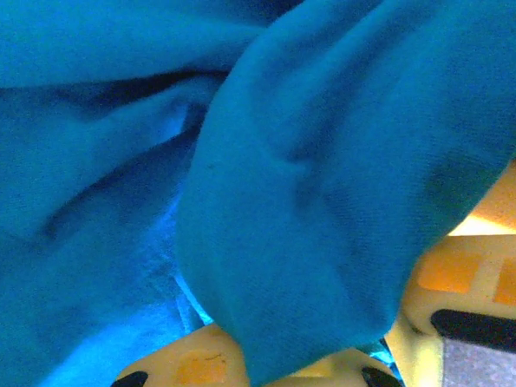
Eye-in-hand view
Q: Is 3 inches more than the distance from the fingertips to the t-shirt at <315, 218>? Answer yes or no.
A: Yes
